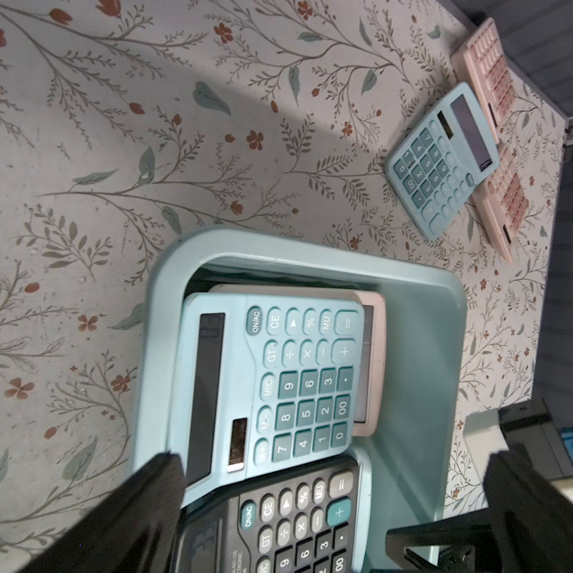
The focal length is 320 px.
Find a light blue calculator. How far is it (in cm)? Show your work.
Position in the image: (446, 156)
Opposite edges: (404, 205), (485, 116)
Apparent size = sqrt((485 - 404)^2 + (205 - 116)^2) = 120 px
Actual size ≈ 15.2 cm
Depth = focal length * actual size / apparent size = 320 * 15.2 / 120 = 40.5 cm
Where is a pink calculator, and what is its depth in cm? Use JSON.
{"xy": [500, 201], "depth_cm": 47.7}
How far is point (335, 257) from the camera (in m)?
0.177
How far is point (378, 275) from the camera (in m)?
0.196
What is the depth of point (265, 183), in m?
0.300
